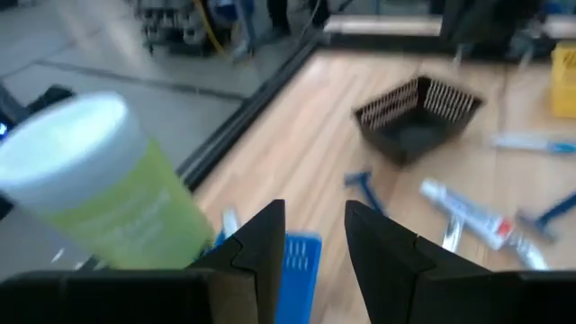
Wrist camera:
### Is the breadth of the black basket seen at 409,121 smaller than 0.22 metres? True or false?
true

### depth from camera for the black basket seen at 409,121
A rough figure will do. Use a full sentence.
From where the picture was taken, the black basket seen at 409,121 is about 47 centimetres away.

